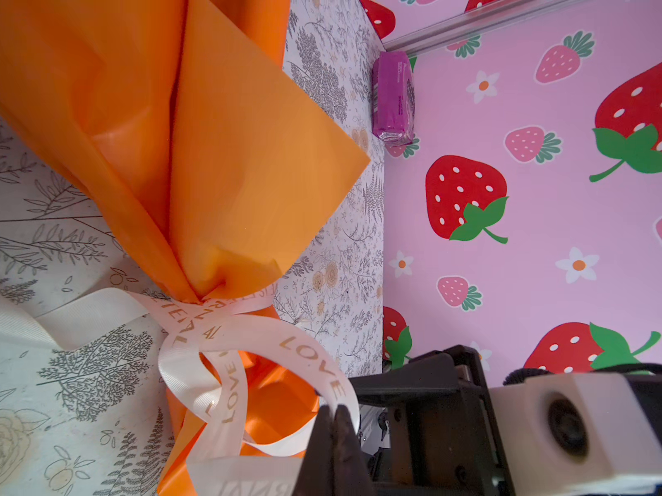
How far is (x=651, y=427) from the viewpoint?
8.5cm

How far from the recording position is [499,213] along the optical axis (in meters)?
0.586

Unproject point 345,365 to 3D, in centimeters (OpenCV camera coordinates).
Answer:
(2.6, 19.7, 48.6)

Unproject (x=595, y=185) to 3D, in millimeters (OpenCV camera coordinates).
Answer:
(487, -107, 510)

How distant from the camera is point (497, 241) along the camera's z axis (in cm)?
58.8

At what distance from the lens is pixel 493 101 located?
0.597 m

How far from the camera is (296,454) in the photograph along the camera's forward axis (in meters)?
0.208

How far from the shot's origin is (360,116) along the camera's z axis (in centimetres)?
53.3

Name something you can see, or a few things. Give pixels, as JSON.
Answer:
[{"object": "cream ribbon", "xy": [223, 331]}]

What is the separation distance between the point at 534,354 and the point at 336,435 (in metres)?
0.648

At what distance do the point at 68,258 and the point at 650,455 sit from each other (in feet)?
0.899

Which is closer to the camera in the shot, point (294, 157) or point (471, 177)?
point (294, 157)

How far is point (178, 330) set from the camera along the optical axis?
157 mm

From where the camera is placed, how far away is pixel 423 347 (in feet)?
2.180

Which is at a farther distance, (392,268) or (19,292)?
(392,268)

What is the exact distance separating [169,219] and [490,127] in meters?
0.651

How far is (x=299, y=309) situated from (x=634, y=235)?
1.946 ft

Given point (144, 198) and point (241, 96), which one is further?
point (144, 198)
